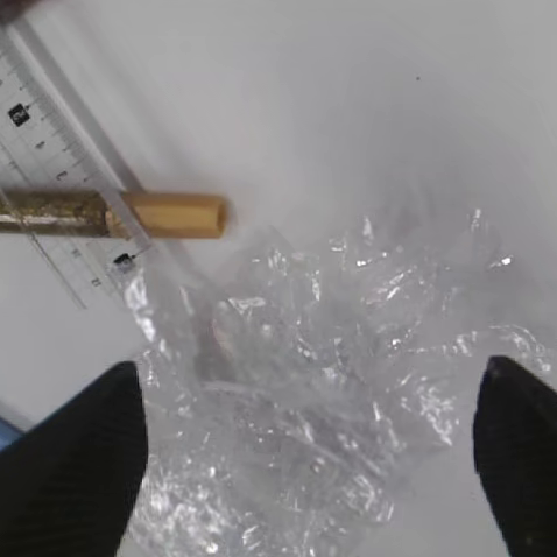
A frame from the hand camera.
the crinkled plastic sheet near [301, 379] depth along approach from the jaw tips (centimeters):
5.6
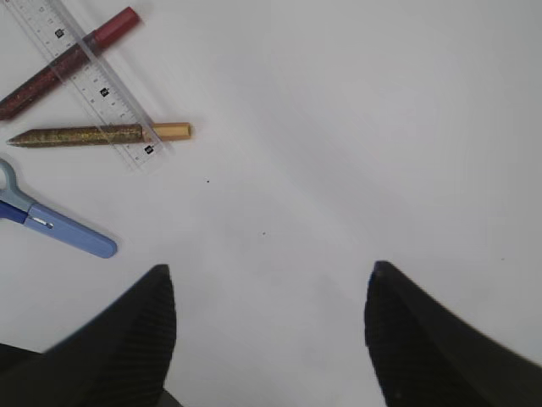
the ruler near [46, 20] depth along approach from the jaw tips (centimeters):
22.8
